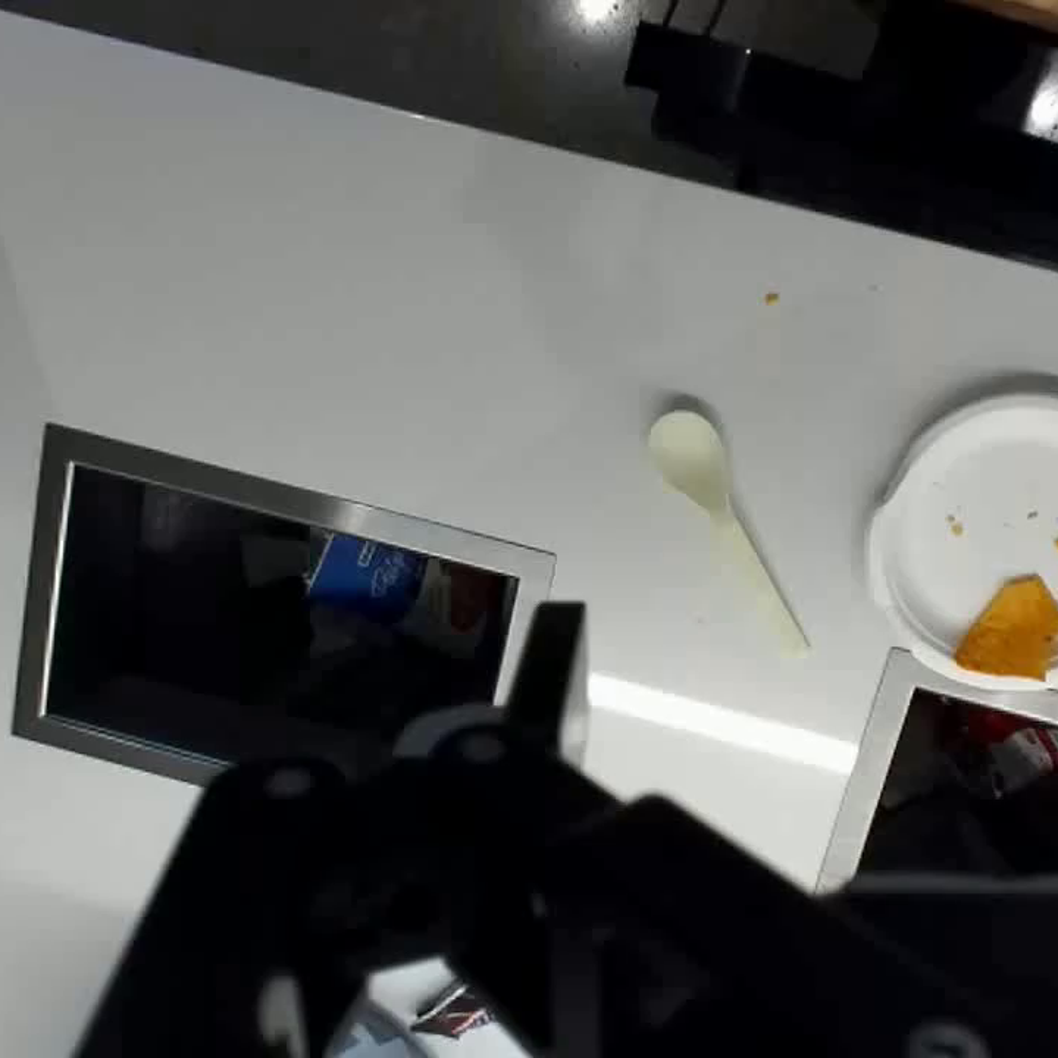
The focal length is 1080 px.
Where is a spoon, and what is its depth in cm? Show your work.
Position in the image: (685, 443)
Endpoints: (668, 413), (789, 655)
Size in pixels = √((789 − 668)² + (655 − 413)²) = 271 px
Actual size ≈ 14.3 cm
Depth = focal length × actual size ÷ size in pixels = 1080 × 14.3 ÷ 271 = 57.0 cm
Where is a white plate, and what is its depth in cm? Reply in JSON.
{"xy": [1024, 472], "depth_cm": 53.9}
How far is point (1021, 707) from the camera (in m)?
0.564
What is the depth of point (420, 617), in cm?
83.6
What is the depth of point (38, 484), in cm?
59.7
